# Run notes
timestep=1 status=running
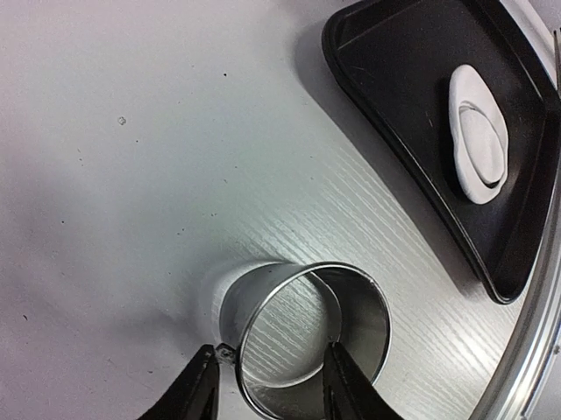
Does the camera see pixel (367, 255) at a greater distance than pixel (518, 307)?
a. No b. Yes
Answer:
a
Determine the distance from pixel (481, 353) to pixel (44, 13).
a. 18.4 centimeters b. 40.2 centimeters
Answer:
b
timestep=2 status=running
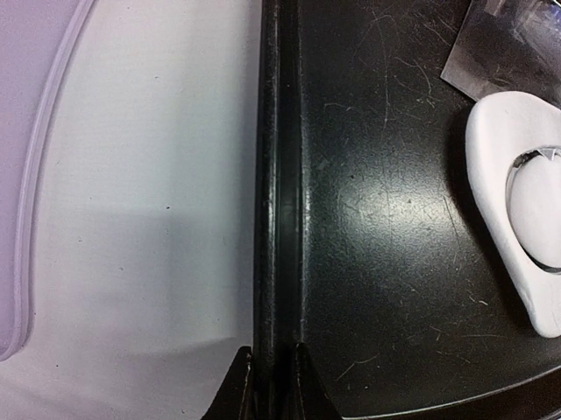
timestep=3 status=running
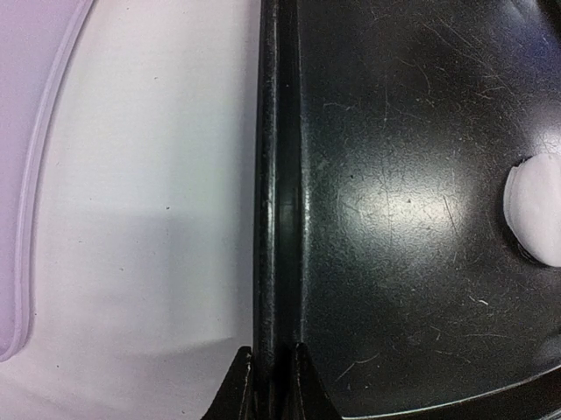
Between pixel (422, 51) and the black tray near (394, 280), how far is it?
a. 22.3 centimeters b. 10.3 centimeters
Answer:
b
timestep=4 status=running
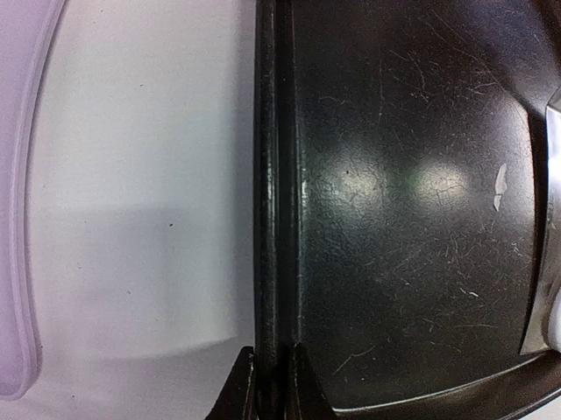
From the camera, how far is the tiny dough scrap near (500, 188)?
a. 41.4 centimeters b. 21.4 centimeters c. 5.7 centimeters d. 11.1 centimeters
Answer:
d
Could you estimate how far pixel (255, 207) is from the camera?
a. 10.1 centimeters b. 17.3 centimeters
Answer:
a
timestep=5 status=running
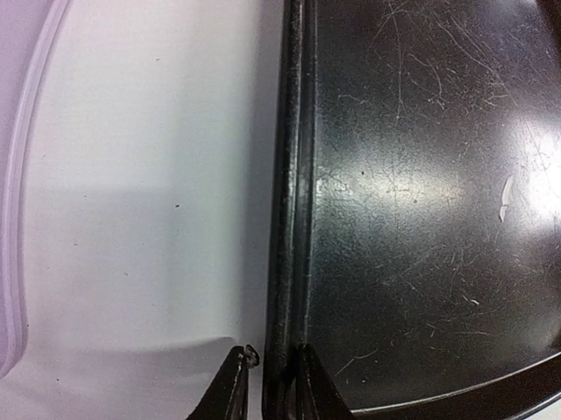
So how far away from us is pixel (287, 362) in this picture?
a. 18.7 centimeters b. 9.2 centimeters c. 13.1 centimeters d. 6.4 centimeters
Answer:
b
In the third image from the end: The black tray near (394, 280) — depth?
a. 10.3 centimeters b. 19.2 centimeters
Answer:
a
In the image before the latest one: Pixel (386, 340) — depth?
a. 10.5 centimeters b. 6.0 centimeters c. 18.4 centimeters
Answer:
a
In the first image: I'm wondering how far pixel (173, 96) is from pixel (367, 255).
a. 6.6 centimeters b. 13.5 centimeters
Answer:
b
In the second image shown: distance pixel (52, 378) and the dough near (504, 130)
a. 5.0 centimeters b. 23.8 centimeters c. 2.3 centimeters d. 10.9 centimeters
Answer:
b
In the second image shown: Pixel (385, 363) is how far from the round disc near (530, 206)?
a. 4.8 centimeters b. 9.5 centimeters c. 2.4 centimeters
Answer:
b
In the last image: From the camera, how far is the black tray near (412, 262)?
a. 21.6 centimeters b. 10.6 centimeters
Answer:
b
